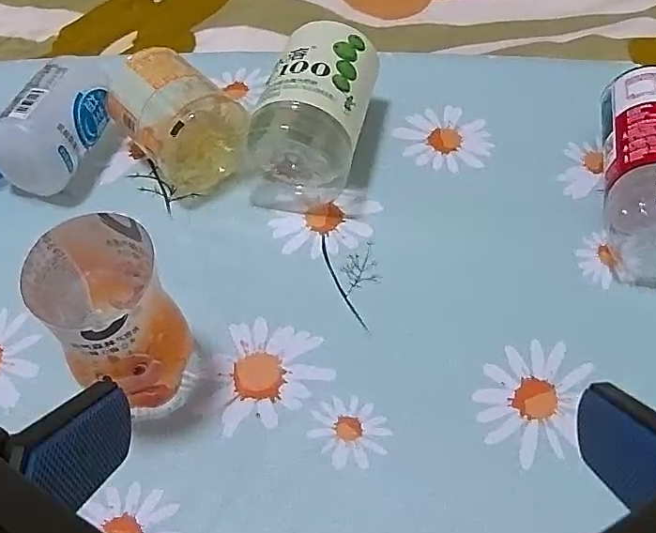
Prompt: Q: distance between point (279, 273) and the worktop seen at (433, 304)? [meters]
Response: About 0.083 m.

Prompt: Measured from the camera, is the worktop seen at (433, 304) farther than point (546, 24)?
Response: No

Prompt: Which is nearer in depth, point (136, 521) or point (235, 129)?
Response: Point (136, 521), I think.

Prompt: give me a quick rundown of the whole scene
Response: A light blue surface with a white and orange daisy print has several plastic bottles lying near its far side and right edge. A clear cup with an orange tint stands on the left. Two dark gripper jaws show at the bottom corners, and a patterned fabric runs along the top.

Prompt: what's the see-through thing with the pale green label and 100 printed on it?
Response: a clear plastic bottle

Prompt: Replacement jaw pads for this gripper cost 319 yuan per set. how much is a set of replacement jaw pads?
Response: A set costs 319 yuan.

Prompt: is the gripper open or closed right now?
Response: It's open, with the two jaws well apart.

